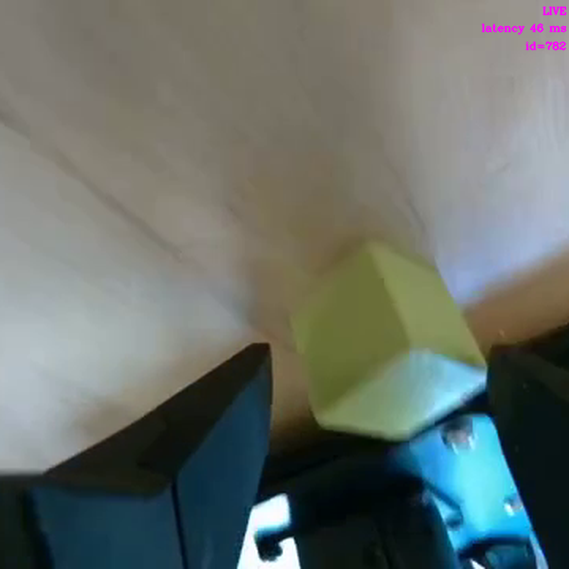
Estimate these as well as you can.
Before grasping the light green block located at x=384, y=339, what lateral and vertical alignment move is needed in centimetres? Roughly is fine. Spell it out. Right zero centimetres and up one centimetre
